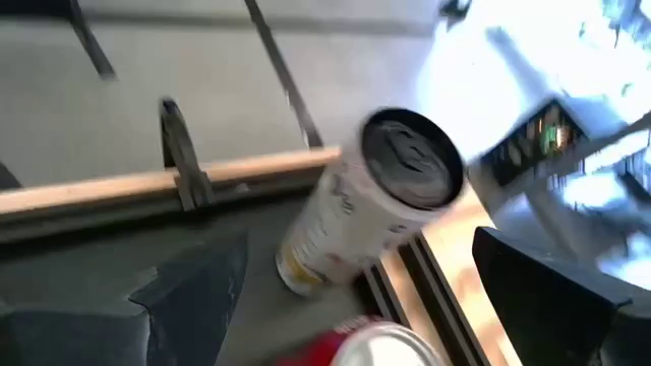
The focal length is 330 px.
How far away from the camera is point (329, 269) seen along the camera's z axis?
22.3 cm

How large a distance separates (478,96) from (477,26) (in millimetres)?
925

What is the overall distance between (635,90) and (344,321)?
13.277ft

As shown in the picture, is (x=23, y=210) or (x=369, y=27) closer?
(x=23, y=210)

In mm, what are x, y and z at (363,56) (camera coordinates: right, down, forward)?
(195, -761, 1928)

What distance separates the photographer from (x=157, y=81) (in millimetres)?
1322

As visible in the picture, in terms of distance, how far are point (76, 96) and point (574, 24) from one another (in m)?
4.289

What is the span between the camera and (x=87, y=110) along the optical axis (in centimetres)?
115.9

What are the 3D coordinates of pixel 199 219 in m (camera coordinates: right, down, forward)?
(-0.104, 0.026, 0.262)

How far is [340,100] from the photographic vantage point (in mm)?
1666

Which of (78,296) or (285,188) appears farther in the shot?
(285,188)

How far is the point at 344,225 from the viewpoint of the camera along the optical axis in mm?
184

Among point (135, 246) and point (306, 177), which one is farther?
point (306, 177)

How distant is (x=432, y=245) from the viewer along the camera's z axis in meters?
0.329

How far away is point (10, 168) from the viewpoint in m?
0.983

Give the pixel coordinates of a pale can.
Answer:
(376,198)

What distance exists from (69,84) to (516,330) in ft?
5.032

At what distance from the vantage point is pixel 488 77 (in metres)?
2.365
